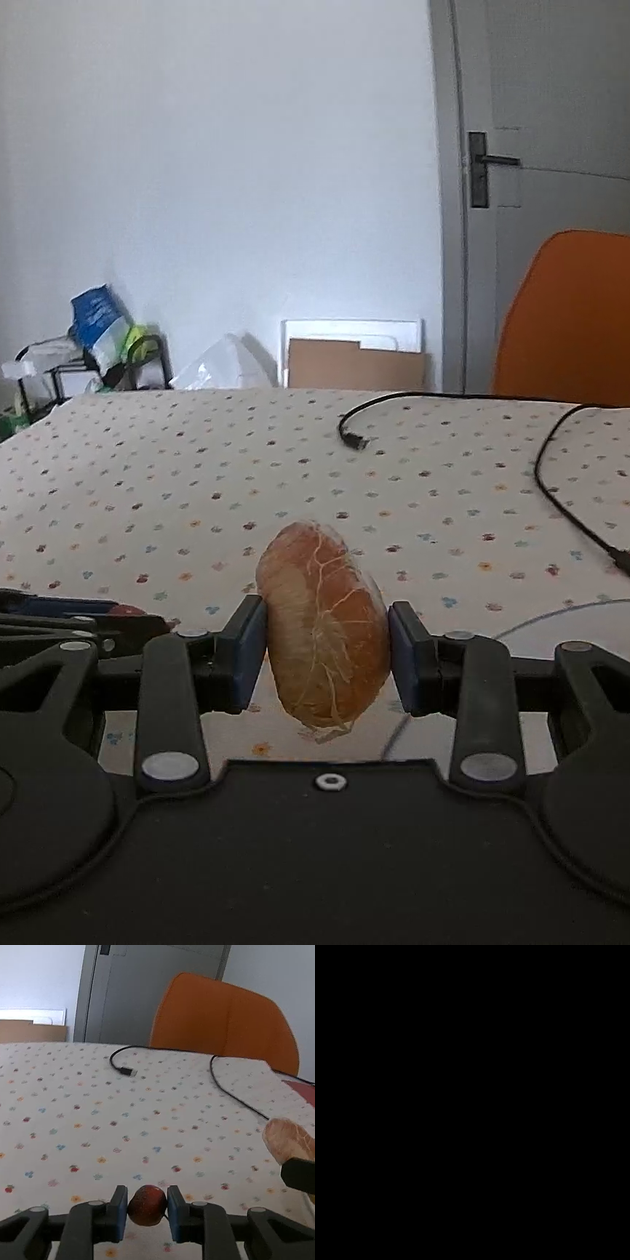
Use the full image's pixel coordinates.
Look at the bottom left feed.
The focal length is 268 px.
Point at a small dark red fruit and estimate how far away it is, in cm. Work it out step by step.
Position in the image: (147, 1205)
Endpoints: (137, 1224), (160, 1188)
Size in the image = sqrt((160 - 137)^2 + (1224 - 1188)^2) = 43 px
True size: about 2.3 cm
Distance from the camera = focal length * true size / size in the image = 268 * 2.3 / 43 = 14.3 cm
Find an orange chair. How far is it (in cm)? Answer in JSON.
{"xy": [224, 1021], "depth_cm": 71.4}
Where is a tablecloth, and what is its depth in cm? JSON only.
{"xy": [8, 1122], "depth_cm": 24.4}
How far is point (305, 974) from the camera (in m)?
0.926
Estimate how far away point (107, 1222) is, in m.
0.097
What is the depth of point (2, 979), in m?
1.228
